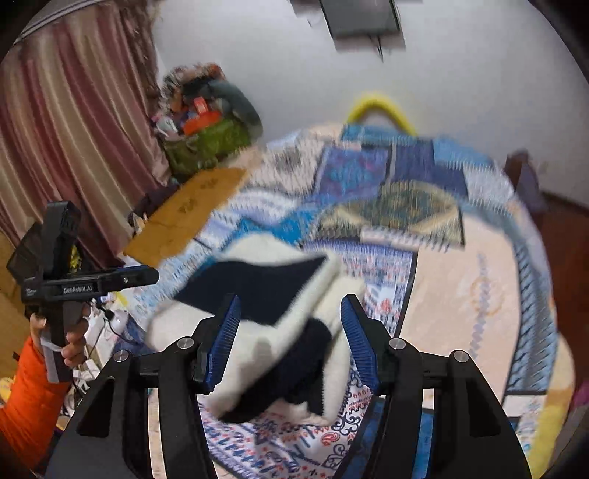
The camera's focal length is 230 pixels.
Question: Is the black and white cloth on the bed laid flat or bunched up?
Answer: It's bunched up in a loose heap.

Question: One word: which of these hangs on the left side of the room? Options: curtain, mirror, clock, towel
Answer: Curtain

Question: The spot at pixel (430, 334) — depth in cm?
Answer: That's 19.3 centimetres.

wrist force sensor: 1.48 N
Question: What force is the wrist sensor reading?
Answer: The wrist force sensor reads 1.48 N.

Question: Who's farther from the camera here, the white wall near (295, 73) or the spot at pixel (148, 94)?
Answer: The spot at pixel (148, 94) is deeper.

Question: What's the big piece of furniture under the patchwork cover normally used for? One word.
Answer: Sleeping

